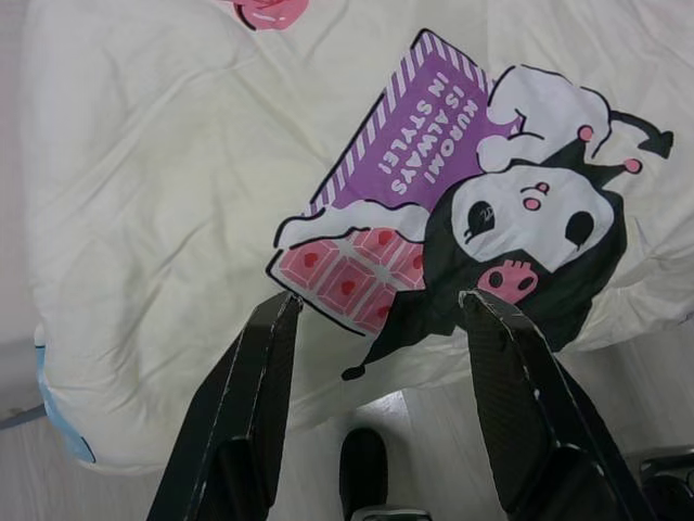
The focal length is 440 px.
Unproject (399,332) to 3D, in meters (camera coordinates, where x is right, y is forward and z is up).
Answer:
(0.030, 0.291, -0.047)

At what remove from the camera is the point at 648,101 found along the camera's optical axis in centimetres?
28.7

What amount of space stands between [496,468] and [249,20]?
280 mm

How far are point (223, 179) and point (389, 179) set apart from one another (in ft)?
0.313

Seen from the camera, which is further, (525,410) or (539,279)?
(539,279)

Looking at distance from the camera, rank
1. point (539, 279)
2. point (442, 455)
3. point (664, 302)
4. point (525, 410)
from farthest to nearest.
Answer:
point (442, 455) → point (664, 302) → point (539, 279) → point (525, 410)

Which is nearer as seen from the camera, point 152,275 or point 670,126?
point 152,275

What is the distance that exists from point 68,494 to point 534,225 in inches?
30.80

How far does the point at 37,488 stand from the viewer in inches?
26.75

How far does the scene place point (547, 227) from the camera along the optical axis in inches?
10.82

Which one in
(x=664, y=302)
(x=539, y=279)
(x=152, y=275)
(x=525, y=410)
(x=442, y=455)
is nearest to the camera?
(x=525, y=410)

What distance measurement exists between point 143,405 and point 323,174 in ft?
0.567

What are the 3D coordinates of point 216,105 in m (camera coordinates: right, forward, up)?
(-0.082, 0.261, 0.092)

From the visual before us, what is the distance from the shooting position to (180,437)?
7.0 centimetres

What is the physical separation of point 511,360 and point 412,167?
191 mm

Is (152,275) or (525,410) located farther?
(152,275)

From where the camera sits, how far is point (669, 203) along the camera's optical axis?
0.287 metres

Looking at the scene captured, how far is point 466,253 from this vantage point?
0.884 feet

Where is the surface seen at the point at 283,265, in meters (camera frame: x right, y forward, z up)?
(-0.040, 0.252, -0.002)

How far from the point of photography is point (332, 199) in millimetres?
252

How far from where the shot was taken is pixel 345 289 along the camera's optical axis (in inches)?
10.35

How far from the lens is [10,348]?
10.56 inches

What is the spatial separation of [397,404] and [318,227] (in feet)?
1.668
